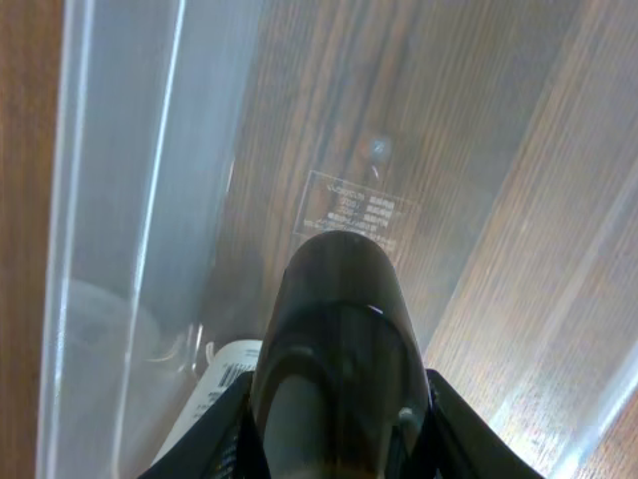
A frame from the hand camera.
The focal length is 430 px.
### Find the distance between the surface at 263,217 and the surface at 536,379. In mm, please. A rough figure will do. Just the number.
155

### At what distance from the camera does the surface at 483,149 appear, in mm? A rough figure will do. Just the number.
174

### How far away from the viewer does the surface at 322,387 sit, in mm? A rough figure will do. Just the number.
70

